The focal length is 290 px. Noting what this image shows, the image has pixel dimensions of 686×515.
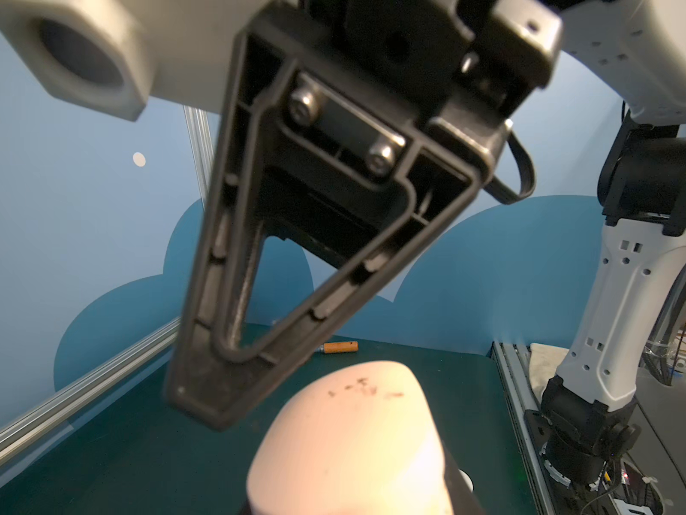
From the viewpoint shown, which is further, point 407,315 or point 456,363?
point 407,315

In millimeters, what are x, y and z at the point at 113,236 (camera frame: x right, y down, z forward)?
(-418, -34, 540)

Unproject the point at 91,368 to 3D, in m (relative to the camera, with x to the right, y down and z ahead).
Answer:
(-0.444, 0.183, 0.502)

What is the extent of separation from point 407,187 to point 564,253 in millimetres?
696

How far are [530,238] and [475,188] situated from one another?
0.650 meters

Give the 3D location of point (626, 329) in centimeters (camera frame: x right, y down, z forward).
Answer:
(30.0, 7.1, 29.4)

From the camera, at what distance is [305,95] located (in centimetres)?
6.7

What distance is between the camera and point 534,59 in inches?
2.52

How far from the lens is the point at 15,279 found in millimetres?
416

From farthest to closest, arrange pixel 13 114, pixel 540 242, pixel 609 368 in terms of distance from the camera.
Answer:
pixel 540 242
pixel 13 114
pixel 609 368

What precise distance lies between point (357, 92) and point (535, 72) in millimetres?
38

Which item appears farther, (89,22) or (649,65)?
(649,65)

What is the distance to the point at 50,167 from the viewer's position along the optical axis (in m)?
0.457

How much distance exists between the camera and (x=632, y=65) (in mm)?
184

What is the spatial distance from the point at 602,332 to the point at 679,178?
155 mm

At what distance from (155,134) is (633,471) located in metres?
0.984

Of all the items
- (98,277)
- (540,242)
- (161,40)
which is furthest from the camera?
(540,242)

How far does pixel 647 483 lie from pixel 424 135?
60.3 centimetres

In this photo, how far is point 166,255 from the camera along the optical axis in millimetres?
647

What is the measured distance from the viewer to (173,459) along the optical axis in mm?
421

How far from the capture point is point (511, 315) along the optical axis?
0.655 m

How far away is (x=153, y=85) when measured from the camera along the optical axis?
0.321 ft

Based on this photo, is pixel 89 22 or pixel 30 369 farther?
pixel 30 369
